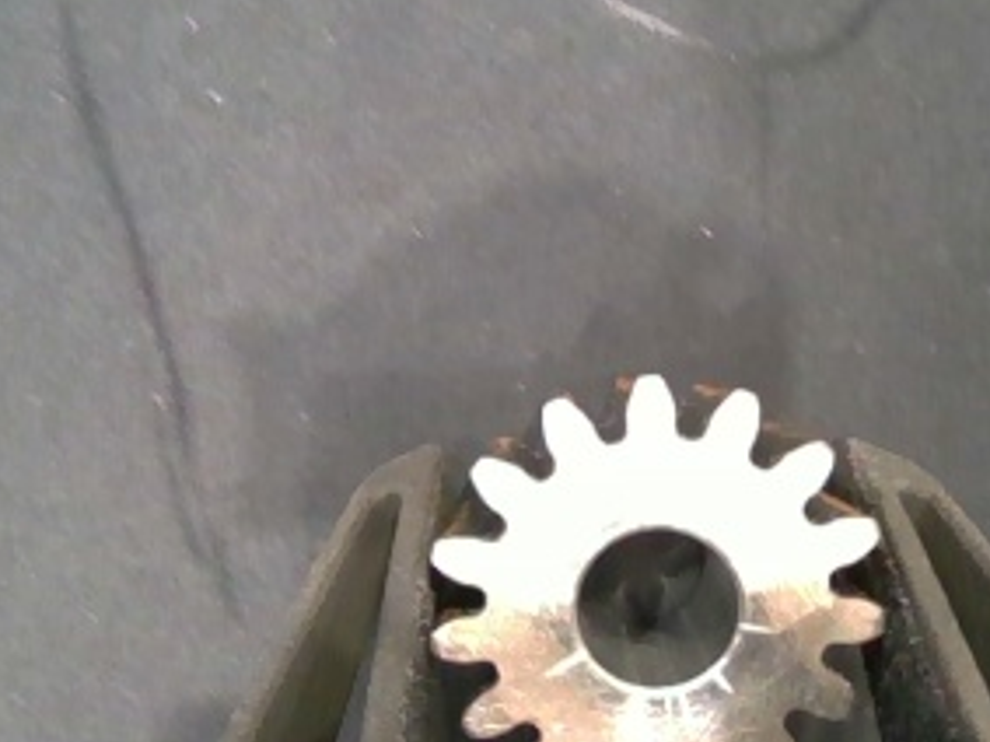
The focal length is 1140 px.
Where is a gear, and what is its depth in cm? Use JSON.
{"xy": [662, 621], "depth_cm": 11.8}
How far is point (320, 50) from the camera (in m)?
0.118
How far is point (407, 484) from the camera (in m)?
0.112
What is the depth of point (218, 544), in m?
0.127
